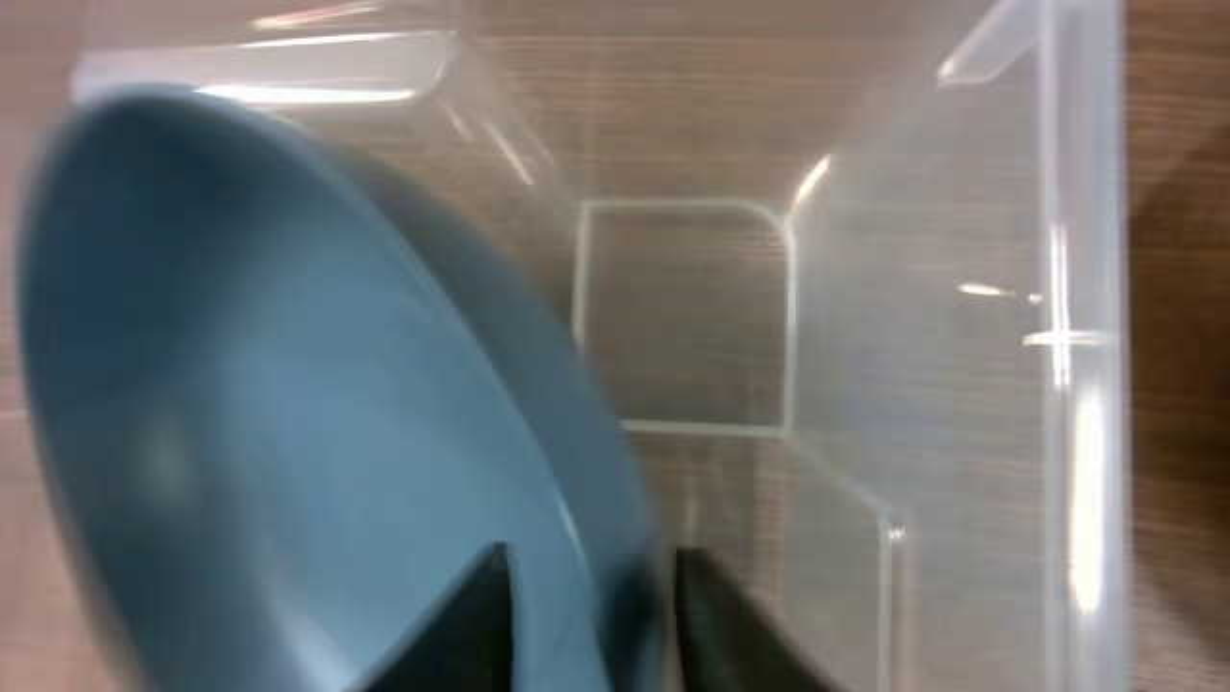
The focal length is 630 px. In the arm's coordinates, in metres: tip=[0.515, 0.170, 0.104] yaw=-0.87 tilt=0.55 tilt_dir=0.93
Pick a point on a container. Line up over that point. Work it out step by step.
Container: pixel (788, 183)
Going straight down, the gripper lands at: (656, 485)
Error right in the image ≈ 0.045 m
Error up in the image ≈ 0.101 m
Image right, in the arm's axes = (cos(yaw), sin(yaw)) = (cos(-0.87), sin(-0.87)) = (0.645, -0.764)
Image up, in the arm's axes = (-sin(yaw), cos(yaw)) = (0.764, 0.645)
Move = error right · image right + error up · image up = 0.045 · (0.645, -0.764) + 0.101 · (0.764, 0.645) = (0.106, 0.031) m
New position = tip + move = (0.515, 0.170) + (0.106, 0.031) = (0.621, 0.201) m
Distance to move = √(0.106² + 0.031²) = 0.110 m
Lined up before the move (within 0.02 m)? 0.110 ≥ 0.02, so no
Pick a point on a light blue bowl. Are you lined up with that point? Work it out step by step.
Light blue bowl: pixel (321, 414)
Going straight down, the gripper lands at: (656, 485)
Error right in the image ≈ -0.071 m
Error up in the image ≈ 0.023 m
Image right, in the arm's axes = (cos(yaw), sin(yaw)) = (cos(-0.87), sin(-0.87)) = (0.645, -0.764)
Image up, in the arm's axes = (-sin(yaw), cos(yaw)) = (0.764, 0.645)
Move = error right · image right + error up · image up = -0.071 · (0.645, -0.764) + 0.023 · (0.764, 0.645) = (-0.028, 0.069) m
New position = tip + move = (0.515, 0.170) + (-0.028, 0.069) = (0.487, 0.239) m
Distance to move = √((-0.028)² + 0.069²) = 0.074 m
Lined up (within 0.02 m)? 0.074 ≥ 0.02, so no
